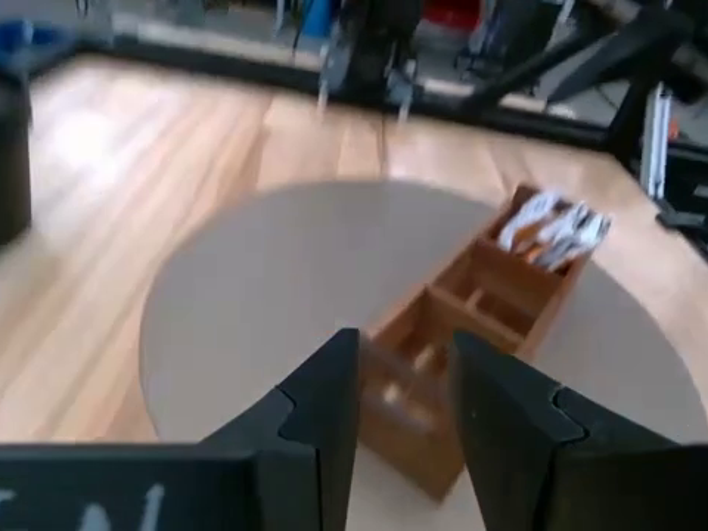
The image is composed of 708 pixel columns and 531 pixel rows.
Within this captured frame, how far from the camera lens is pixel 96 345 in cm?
27.3

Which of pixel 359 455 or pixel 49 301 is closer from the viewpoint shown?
pixel 359 455

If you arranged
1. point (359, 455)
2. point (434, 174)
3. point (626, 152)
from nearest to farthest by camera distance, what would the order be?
point (359, 455) → point (434, 174) → point (626, 152)

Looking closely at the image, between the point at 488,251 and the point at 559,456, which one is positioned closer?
the point at 559,456

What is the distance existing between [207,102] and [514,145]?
1.290ft

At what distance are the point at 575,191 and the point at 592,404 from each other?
1.805 feet

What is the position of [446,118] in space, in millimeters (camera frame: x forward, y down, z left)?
(649, -200, -126)

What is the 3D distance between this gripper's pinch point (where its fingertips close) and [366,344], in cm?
11.2

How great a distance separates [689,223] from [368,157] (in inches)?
14.33

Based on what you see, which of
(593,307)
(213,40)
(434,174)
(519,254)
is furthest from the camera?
(213,40)

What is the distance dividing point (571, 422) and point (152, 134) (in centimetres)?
50.2

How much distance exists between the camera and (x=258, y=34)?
325.1cm

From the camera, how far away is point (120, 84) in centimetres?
56.0

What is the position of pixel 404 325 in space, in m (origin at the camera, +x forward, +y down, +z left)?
(0.280, 0.035, -0.030)

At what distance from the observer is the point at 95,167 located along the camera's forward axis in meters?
0.418

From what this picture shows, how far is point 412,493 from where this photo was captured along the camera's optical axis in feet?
0.766

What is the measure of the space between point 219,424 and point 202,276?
117mm

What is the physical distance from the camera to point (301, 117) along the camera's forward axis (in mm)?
581

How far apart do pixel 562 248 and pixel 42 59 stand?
59.0 centimetres

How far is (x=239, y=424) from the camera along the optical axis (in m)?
0.065

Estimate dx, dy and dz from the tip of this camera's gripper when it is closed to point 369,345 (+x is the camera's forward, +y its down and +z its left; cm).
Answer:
(11.1, 1.7, 0.5)

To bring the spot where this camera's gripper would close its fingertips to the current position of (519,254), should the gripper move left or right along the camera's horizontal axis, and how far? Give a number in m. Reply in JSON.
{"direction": "right", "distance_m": 0.104}

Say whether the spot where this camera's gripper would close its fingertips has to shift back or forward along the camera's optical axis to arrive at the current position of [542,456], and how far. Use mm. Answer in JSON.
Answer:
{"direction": "back", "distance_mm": 48}

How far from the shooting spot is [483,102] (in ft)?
2.107

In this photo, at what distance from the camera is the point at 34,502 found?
36 millimetres

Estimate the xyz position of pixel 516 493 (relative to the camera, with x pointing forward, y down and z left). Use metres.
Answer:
(0.070, 0.034, -0.024)

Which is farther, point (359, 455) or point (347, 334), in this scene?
point (359, 455)
